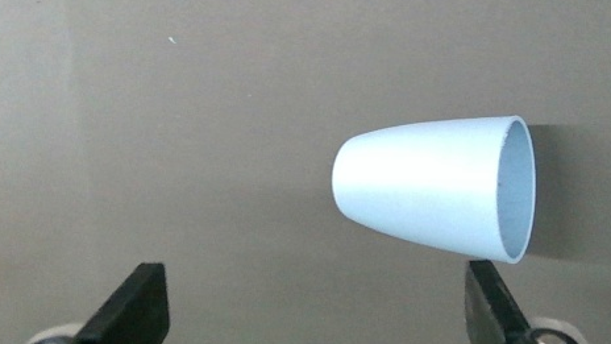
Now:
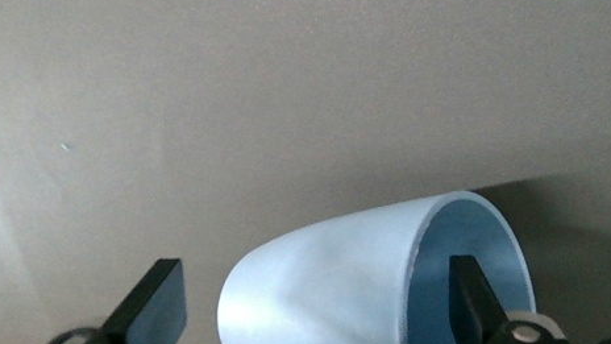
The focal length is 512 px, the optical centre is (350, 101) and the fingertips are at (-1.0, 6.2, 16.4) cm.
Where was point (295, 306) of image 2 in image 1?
[406, 178]
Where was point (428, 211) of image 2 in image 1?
[507, 125]
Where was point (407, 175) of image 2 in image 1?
[468, 102]
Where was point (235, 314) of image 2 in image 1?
[352, 178]
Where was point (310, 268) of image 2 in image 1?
[415, 153]
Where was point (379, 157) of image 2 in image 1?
[453, 90]
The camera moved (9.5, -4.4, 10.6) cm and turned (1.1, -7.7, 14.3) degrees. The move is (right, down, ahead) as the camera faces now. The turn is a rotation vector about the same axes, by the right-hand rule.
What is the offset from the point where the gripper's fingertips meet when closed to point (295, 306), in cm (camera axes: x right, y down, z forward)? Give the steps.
Match in image 1: (406, 178)
Lens distortion: small
Without the rotation = (406, 178) rotated by (-1.1, 7.7, -14.3) degrees = (496, 165)
Parallax in x = 496 − 295 = 201 px
Pixels from centre = 496 − 350 = 146 px
Depth = (focal length × move right − pixels from centre × move ahead) / parallax = (512 × 9.5 − 146 × 10.6) / 201 = (4864 − 1547.6) / 201 = 3316.4 / 201 = 16.5 cm
Right of the camera = (x − centre x) × depth / focal length = (295 − 350) × 16.5 / 512 = -1.8 cm
Down from the camera = (y − centre y) × depth / focal length = (306 − 101) × 16.5 / 512 = 6.6 cm
From the fingertips = (right, down, depth) − fingertips = (-1.8, 6.6, 16.5) − (-1.0, 6.2, 16.4) = (-0.8, 0.4, 0.1) cm
Between the fingers? yes
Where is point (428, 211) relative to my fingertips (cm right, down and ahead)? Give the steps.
Match in image 1: (507, 125)
Lens distortion: small
Without the rotation = (507, 125) rotated by (-1.1, 7.7, -14.3) degrees = (588, 86)
Parallax in x = 588 − 428 = 160 px
Pixels from centre = 588 − 350 = 238 px
Depth = (focal length × move right − pixels from centre × move ahead) / parallax = (512 × 9.5 − 238 × 10.6) / 160 = (4864 − 2522.8) / 160 = 2341.2 / 160 = 14.6 cm
Right of the camera = (x − centre x) × depth / focal length = (428 − 350) × 14.6 / 512 = 2.2 cm
Down from the camera = (y − centre y) × depth / focal length = (211 − 101) × 14.6 / 512 = 3.1 cm
From the fingertips = (right, down, depth) − fingertips = (2.2, 3.1, 14.6) − (-1.0, 6.2, 16.4) = (3.2, -3.1, -1.8) cm
Between the fingers? no
